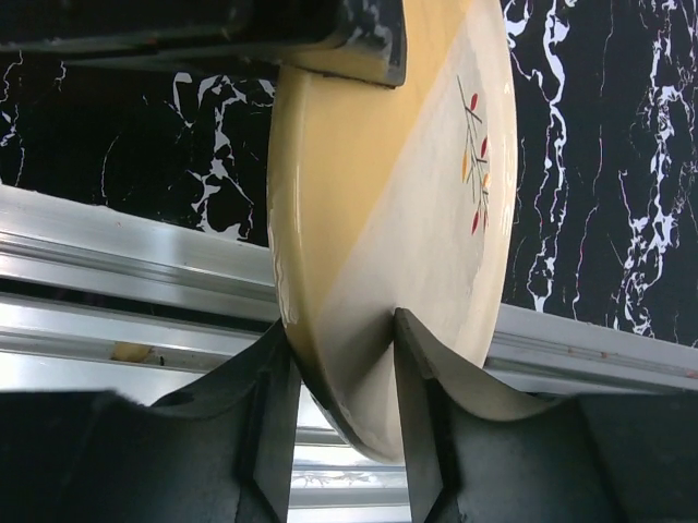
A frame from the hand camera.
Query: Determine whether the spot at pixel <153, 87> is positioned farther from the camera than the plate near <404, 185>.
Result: Yes.
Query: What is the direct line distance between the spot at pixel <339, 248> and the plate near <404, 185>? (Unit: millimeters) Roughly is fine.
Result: My estimate is 39 mm.
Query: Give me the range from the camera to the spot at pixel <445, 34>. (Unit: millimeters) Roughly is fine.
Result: The spot at pixel <445, 34> sits about 155 mm away.
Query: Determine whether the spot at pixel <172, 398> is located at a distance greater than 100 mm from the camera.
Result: No.
